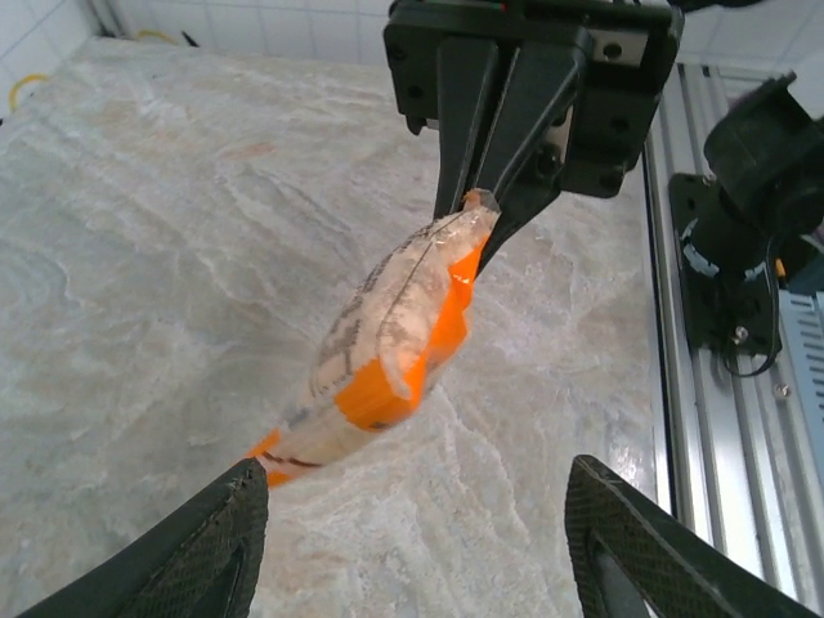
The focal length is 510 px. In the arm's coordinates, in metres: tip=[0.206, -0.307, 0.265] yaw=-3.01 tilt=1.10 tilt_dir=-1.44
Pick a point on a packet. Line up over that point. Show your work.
Packet: pixel (393, 340)
Where the gripper would land: (417, 609)
Gap right in the image ≈ -0.005 m
Gap up in the image ≈ 0.026 m
Image right, in the arm's axes = (cos(yaw), sin(yaw)) = (cos(-3.01), sin(-3.01)) = (-0.991, -0.131)
Image up, in the arm's axes = (-sin(yaw), cos(yaw)) = (0.131, -0.991)
Move = gap right × image right + gap up × image up = -0.005 × (-0.991, -0.131) + 0.026 × (0.131, -0.991) = (0.008, -0.025) m
Target = tip + move = (0.206, -0.307) + (0.008, -0.025) = (0.214, -0.332) m
Distance to move = √(0.008² + (-0.025)²) = 0.026 m
Lined up already (within 0.02 m)? 0.026 ≥ 0.02, so no
